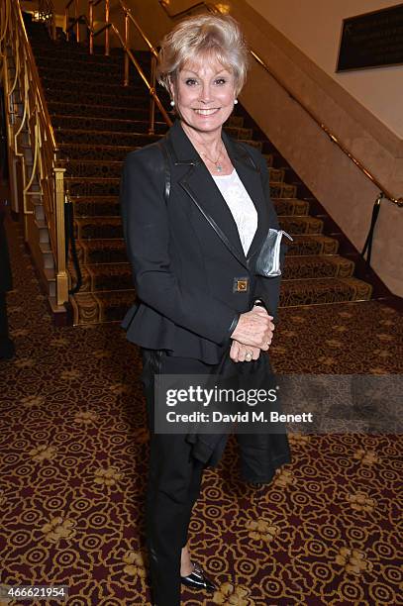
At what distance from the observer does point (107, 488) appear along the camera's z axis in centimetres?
237

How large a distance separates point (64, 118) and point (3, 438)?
14.9 ft

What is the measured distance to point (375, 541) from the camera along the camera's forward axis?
2162mm

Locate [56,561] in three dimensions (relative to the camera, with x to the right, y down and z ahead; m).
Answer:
(-0.57, 1.01, 1.95)

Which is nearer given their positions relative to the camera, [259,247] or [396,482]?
[259,247]

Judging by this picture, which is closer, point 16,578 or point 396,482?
point 16,578

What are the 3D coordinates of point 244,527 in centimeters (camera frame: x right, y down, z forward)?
(19, 99, 220)

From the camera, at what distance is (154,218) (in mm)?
1248

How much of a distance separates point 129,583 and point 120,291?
2.96 metres

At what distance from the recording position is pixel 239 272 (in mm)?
1390

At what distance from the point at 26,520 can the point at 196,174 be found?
1.70 m

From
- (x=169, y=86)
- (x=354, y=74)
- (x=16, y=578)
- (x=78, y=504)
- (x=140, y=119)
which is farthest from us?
(x=140, y=119)

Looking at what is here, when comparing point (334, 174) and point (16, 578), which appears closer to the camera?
point (16, 578)

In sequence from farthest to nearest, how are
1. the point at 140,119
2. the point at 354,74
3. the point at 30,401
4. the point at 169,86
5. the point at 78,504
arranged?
the point at 140,119 → the point at 354,74 → the point at 30,401 → the point at 78,504 → the point at 169,86

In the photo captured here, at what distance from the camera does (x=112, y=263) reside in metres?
4.83

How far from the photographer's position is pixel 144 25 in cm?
1011

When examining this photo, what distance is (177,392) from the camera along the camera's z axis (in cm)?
145

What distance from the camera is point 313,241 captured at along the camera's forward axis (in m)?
5.79

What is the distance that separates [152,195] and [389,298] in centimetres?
458

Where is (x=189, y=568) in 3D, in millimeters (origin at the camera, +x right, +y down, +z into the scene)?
(-45, 1012, 1897)

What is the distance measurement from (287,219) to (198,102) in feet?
15.8

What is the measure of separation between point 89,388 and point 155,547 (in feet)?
5.87

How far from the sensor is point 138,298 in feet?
4.66
